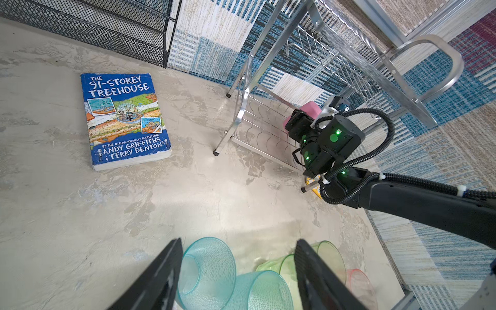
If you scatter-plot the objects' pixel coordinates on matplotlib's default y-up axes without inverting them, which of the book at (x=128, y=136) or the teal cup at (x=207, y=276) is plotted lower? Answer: the book
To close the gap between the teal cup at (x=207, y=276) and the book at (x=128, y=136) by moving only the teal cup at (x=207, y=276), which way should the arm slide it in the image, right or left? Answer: left
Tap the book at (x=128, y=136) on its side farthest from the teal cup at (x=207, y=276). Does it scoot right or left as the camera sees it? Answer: right
